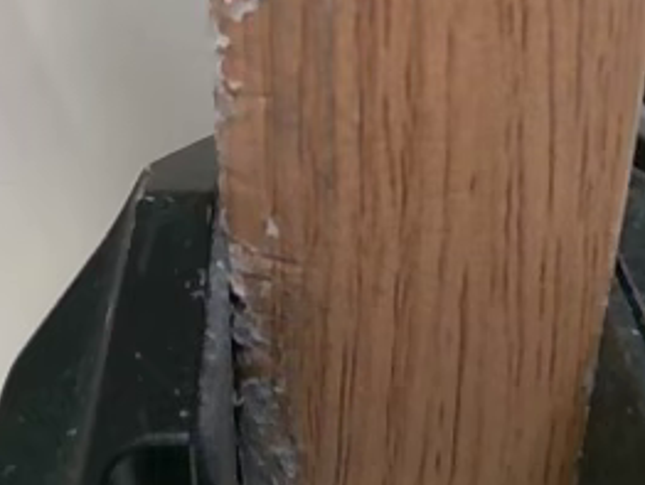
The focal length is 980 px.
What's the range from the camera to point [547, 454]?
Close to 0.076 m.
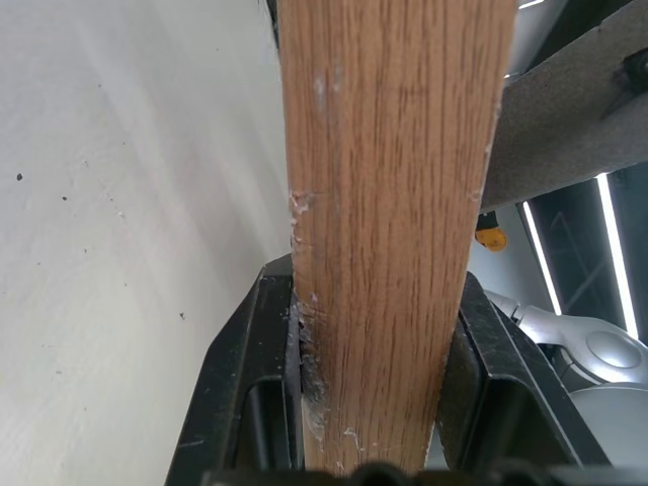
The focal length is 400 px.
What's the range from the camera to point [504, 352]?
Close to 0.062 m.
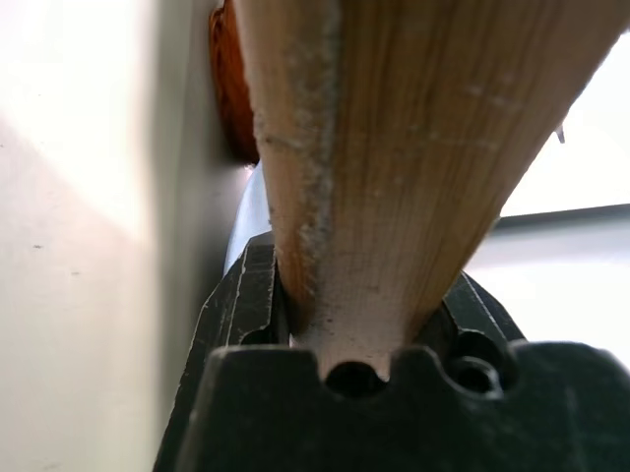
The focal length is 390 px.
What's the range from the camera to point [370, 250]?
Close to 0.069 m.
